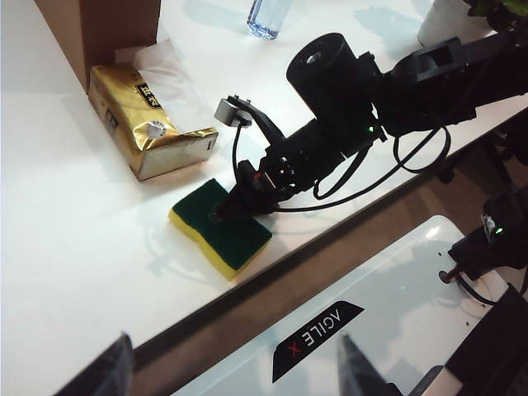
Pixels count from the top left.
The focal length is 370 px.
If you cut the photo in half but wanted to keep the part of the brown cardboard box seen at 91,29, which half would you keep, right or left?
left
Should a centred tool travel towards or away from the right side of the frame to grab the brown cardboard box seen at 91,29?
away from
Should someone push the tissue pack rightward, as the camera sees it, to bring it within the gripper's reach?
yes
Taking image rows numbered from the bottom, is the row of the tissue pack minus the row of the sponge negative or positive?
positive
